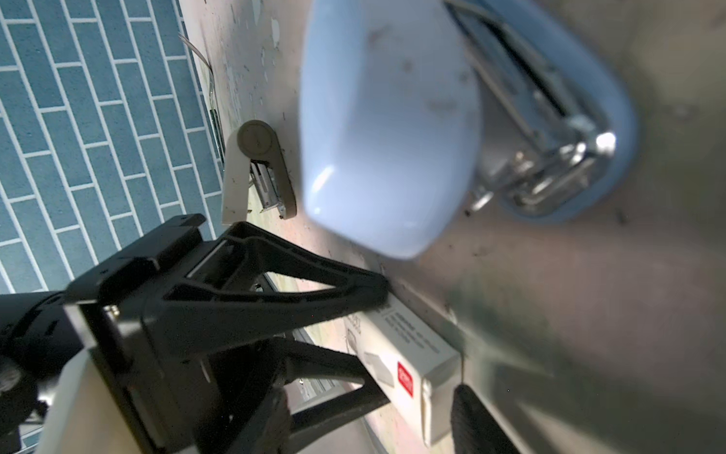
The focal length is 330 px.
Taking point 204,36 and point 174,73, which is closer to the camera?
point 204,36

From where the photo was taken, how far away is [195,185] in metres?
0.679

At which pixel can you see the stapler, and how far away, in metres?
[390,102], 0.036 metres

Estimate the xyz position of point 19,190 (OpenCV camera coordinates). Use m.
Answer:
(-0.576, -0.059, 0.552)

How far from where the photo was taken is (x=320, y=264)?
0.134 metres

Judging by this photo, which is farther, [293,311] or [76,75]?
[76,75]

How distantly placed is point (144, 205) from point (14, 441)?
61.6 centimetres

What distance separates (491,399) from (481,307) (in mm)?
28

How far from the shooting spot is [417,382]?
0.104 m

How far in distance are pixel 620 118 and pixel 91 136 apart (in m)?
0.760

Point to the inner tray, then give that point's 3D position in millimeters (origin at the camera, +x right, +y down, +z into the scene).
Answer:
[439,408], at (24, 53, 106)

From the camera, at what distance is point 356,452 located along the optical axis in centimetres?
20.6

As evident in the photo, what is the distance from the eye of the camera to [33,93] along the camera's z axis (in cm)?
53.6

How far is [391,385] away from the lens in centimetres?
12.0

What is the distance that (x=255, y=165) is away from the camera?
229 mm

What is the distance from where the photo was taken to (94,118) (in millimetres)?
581

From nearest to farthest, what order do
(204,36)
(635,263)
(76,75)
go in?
(635,263) → (204,36) → (76,75)

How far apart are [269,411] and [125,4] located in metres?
0.750

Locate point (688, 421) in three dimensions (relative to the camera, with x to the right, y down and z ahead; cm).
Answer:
(5.3, 3.0, 5.4)
